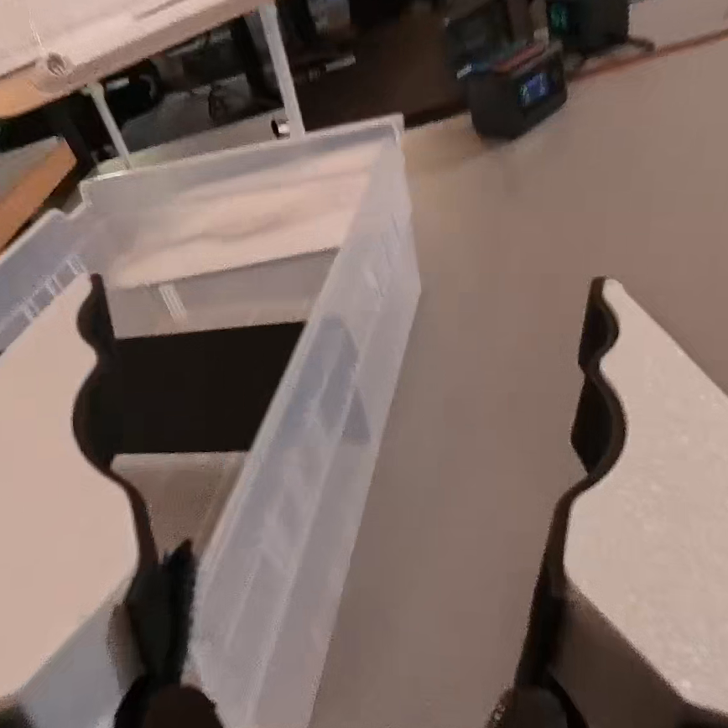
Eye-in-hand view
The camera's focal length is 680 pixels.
1. Pick the nearer of pixel (583, 75) and pixel (677, 621). Answer in a sentence.
It looks like pixel (677, 621) is nearer.
2. i need the depth for pixel (18, 325)
Roughly is fine. Answer in a sentence.
The depth is 14 inches.
3. Distance from pixel (518, 607) to pixel (18, 325)? Roughly is fine. Tell me briefly.
Around 11 inches.
4. What depth would a depth sensor at the camera report for pixel (518, 607)? Roughly is fine. Tell me briefly.
9 inches from the camera.
5. the depth at pixel (470, 579)? Roughly is fine. Tell me briefly.
10 inches from the camera.
6. Let me know the depth of pixel (559, 322). Roughly is fine. Answer in a sentence.
It's about 14 inches away.
7. Camera-to-pixel (218, 494) range? Roughly is fine. Answer in a sentence.
It's about 13 inches away.
8. How far is pixel (470, 579) away from pixel (218, 494)? Roughly is fine. Answer in a sentence.
It comes to 5 inches.
